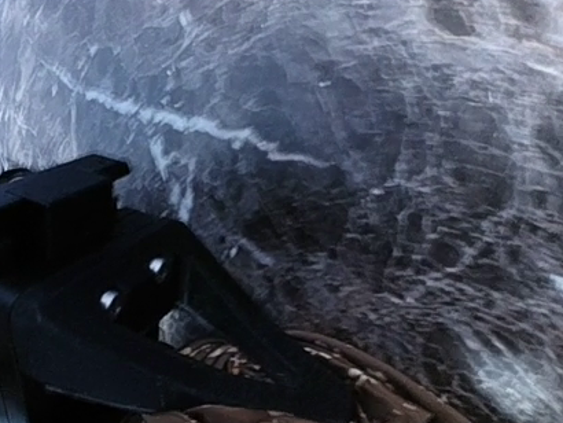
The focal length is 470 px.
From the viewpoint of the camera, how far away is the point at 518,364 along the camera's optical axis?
0.292 feet

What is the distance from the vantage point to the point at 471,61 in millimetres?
93

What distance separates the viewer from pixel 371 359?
0.382 feet

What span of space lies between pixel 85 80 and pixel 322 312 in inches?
7.67

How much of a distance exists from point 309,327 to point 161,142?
0.098 m

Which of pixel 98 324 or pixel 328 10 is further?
pixel 328 10

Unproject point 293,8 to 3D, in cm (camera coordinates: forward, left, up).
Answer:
(12.9, -0.4, 5.9)

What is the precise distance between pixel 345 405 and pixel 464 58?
0.082 metres

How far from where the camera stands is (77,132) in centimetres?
25.4

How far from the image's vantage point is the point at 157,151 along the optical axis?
0.188 m

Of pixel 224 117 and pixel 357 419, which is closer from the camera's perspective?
pixel 357 419

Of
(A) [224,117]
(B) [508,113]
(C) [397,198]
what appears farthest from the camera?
(A) [224,117]

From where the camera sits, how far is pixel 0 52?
1.413 ft

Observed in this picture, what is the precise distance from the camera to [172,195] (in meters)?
0.181

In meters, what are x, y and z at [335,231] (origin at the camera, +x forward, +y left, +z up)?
(0.125, -0.014, -0.005)

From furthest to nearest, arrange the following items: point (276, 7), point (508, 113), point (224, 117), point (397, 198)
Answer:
point (224, 117), point (276, 7), point (397, 198), point (508, 113)

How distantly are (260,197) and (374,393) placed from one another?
0.224ft

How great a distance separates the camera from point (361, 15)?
0.113 metres

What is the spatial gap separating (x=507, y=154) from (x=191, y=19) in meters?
0.126

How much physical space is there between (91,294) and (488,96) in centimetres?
9.9

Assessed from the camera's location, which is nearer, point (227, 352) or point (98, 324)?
point (98, 324)

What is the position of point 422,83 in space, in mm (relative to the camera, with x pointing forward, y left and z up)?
(103, -33, 29)

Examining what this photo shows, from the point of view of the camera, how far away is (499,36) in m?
0.088
